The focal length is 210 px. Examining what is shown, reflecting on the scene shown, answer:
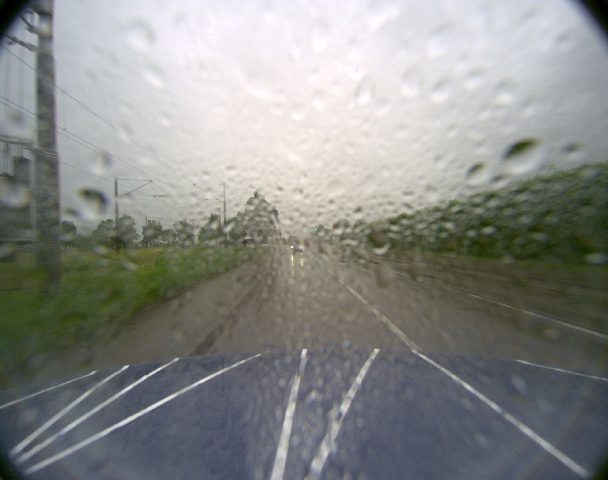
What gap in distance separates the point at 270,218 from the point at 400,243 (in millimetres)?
14189

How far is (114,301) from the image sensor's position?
13.5 ft

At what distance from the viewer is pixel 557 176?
9181 mm

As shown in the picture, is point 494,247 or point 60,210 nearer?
point 60,210

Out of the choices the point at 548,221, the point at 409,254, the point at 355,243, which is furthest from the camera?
the point at 355,243

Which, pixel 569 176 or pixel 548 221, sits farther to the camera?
pixel 548 221

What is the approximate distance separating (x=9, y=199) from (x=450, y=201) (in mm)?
19441

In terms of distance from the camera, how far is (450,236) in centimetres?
1492

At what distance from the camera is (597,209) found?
24.8ft

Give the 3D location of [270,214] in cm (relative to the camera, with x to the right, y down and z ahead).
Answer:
(-379, -301, 2316)

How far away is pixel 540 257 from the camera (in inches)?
383

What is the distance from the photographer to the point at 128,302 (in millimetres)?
4307

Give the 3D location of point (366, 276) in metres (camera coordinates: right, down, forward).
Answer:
(2.69, 1.47, 9.31)

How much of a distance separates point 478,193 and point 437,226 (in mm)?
3732

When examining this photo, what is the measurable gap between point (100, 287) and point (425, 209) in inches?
851

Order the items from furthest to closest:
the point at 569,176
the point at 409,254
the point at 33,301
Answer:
1. the point at 409,254
2. the point at 569,176
3. the point at 33,301

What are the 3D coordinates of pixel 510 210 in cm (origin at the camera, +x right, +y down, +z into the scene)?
(1010, -157, 1050)

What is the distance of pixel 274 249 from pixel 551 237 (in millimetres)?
27422

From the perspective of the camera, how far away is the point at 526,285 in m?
6.90

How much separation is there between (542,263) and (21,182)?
1688 cm

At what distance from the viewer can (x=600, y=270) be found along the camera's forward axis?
7644 mm

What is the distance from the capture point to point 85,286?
5.17 m
